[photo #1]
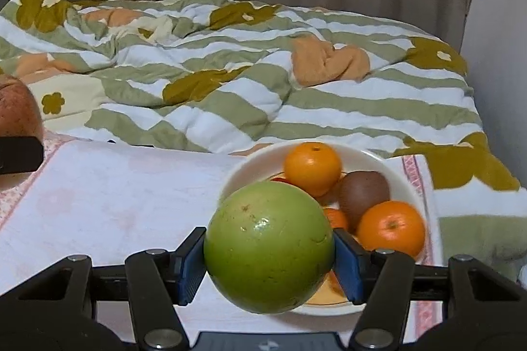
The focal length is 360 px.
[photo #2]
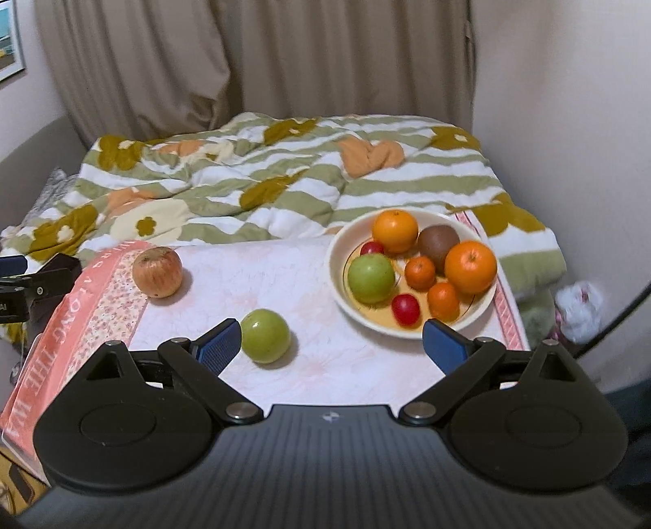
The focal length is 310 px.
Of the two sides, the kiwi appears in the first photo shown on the right.
